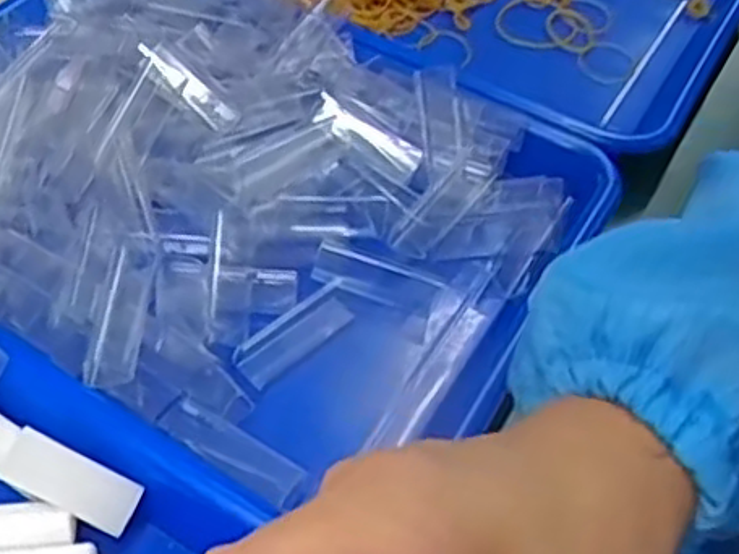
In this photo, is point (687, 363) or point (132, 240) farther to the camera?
point (132, 240)

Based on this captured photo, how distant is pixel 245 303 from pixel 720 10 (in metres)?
0.35

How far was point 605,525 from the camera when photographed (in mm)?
221

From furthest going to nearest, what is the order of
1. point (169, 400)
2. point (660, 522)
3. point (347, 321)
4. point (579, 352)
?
point (347, 321) > point (169, 400) > point (579, 352) > point (660, 522)

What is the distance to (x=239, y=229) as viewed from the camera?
38.3cm

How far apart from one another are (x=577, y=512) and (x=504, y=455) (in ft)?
0.07

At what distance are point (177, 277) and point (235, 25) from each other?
0.432 feet

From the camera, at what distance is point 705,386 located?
0.809ft

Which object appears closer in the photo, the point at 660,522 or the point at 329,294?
the point at 660,522

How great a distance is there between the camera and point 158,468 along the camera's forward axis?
12.30 inches

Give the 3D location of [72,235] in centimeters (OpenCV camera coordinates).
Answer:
(-12.2, -1.7, 37.0)

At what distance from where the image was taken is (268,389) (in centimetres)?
36.6

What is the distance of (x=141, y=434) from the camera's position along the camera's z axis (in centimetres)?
32.2

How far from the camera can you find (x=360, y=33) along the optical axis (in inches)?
18.78

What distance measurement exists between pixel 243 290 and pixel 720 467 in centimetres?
20.1

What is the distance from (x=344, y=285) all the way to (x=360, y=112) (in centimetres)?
9.1

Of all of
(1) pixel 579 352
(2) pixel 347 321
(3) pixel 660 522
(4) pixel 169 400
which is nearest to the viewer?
(3) pixel 660 522

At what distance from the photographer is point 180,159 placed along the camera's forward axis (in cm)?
39.5

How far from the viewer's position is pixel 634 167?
45.1 centimetres

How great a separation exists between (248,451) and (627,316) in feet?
0.52

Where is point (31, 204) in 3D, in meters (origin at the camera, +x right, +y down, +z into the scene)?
(-0.140, -0.030, 0.370)

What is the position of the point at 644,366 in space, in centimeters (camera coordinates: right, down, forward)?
(7.0, 2.3, 24.8)

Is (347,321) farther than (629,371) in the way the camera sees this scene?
Yes
